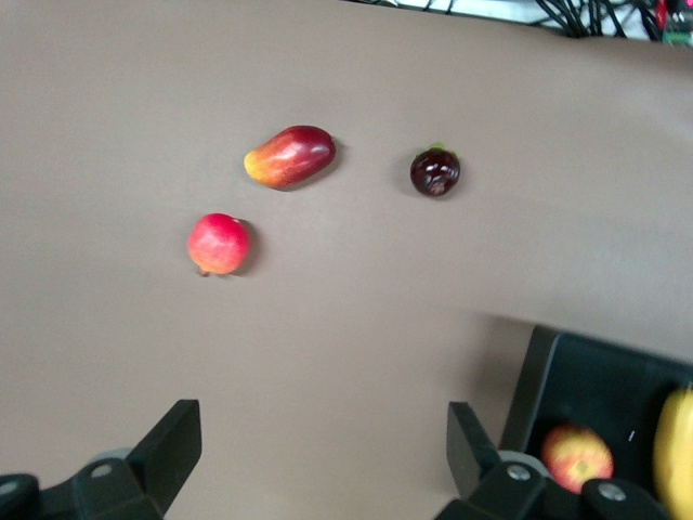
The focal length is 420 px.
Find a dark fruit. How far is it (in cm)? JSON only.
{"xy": [435, 171], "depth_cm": 50.3}
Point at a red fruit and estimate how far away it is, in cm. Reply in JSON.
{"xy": [218, 244], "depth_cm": 52.4}
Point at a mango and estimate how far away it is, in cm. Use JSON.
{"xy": [289, 156], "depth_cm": 52.7}
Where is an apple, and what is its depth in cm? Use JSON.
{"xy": [578, 458], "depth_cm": 47.9}
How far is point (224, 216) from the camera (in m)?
0.544
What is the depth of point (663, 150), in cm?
51.1
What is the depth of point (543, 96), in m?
0.529
